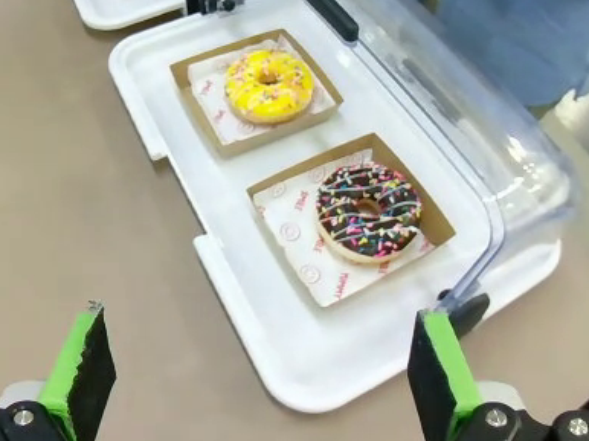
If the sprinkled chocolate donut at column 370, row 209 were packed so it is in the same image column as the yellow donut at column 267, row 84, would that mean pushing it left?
yes
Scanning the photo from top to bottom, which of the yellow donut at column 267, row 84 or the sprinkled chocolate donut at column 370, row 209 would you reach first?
the yellow donut
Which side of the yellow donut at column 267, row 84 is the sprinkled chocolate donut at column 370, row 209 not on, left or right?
left
